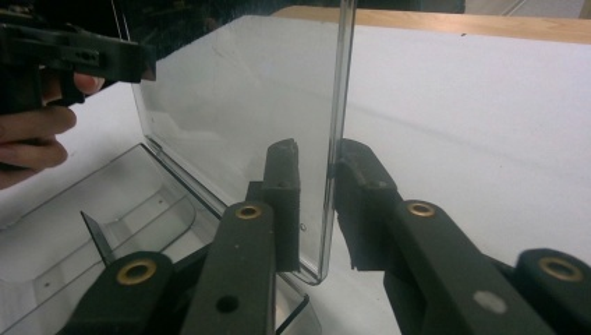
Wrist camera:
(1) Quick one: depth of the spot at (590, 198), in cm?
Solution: Approximately 16.0 cm.
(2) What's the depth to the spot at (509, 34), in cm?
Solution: It's 33.3 cm away.
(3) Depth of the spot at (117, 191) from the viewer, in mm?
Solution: It's 221 mm away.
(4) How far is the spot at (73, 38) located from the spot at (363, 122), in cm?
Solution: Close to 20.6 cm.
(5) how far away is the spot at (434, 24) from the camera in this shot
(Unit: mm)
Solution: 385 mm from the camera.
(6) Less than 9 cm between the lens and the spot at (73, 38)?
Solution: no
